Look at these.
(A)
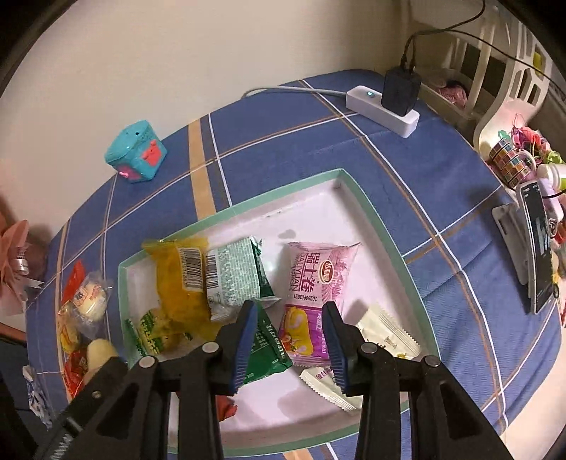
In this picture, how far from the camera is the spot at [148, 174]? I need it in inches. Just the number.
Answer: 11.4
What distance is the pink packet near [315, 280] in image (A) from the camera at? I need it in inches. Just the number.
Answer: 6.4
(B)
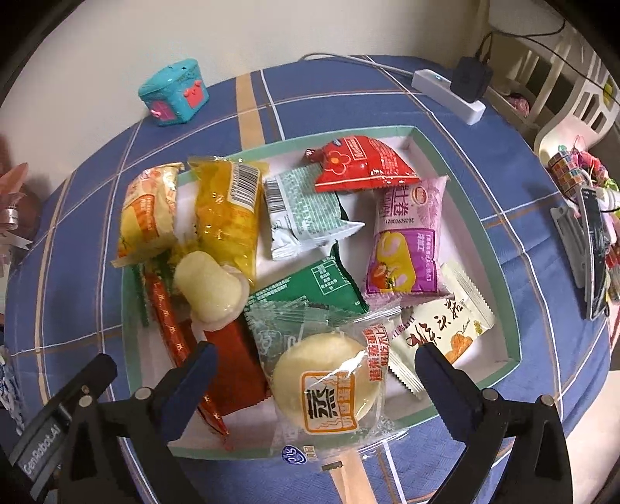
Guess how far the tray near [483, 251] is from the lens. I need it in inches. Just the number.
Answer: 6.0
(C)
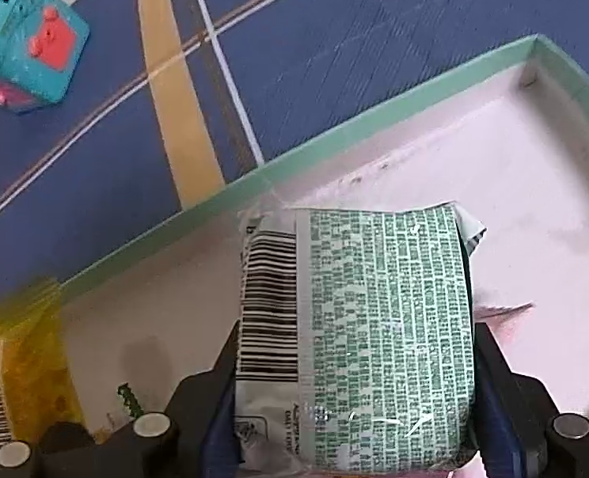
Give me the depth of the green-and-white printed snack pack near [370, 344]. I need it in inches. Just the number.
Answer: 3.8
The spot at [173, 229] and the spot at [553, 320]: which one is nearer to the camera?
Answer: spot at [553, 320]
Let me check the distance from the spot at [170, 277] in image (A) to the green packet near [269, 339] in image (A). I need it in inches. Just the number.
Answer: 4.1
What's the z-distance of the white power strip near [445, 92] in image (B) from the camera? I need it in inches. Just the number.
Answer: 8.9
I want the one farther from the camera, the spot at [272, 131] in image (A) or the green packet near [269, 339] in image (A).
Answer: spot at [272, 131] in image (A)
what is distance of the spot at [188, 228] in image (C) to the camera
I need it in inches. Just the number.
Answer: 8.0
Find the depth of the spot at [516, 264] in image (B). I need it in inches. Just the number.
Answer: 6.6
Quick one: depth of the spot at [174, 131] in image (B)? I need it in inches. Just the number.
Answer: 9.9
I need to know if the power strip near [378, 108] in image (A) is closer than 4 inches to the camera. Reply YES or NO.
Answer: NO
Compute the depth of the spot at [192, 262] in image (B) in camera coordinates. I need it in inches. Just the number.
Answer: 4.9
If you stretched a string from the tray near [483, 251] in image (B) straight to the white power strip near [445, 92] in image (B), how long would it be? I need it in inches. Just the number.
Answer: 10.0
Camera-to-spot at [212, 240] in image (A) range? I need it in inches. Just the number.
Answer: 9.1
